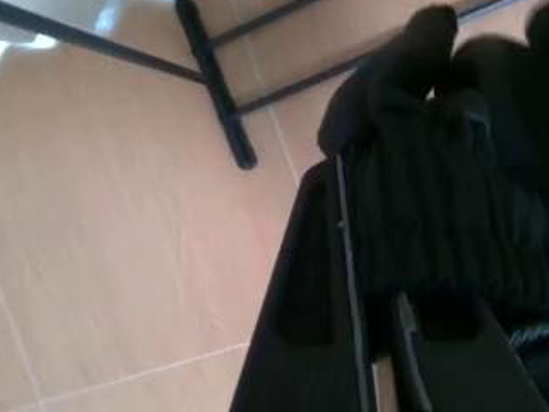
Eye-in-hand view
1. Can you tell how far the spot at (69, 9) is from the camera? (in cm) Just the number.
122.0
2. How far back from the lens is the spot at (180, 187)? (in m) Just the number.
1.306
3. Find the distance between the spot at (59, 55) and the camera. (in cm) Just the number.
137.5
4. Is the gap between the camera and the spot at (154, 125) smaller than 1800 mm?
Yep.
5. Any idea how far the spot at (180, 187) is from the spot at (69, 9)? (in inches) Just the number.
17.5
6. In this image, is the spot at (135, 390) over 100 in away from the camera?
Nope.
